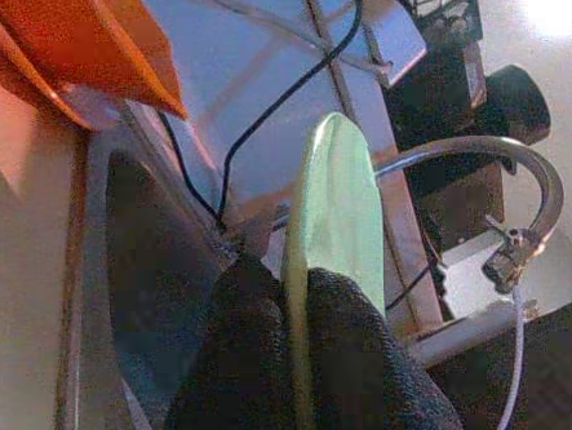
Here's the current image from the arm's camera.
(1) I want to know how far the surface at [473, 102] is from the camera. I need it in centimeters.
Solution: 74.6
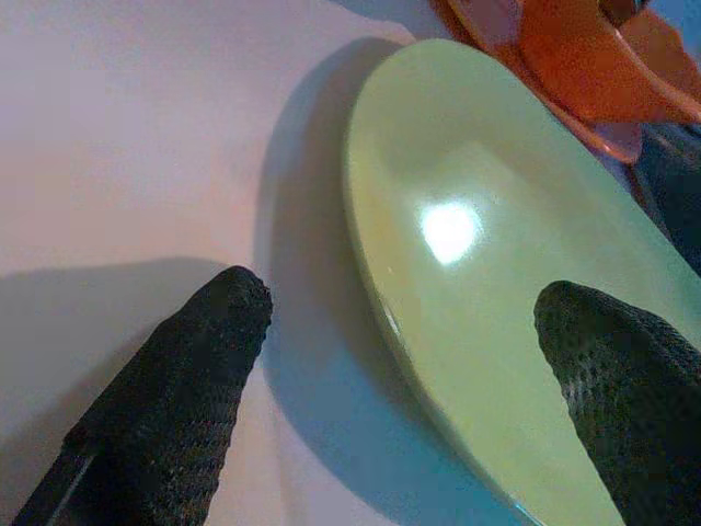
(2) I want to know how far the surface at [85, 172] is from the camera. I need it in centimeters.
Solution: 10.0
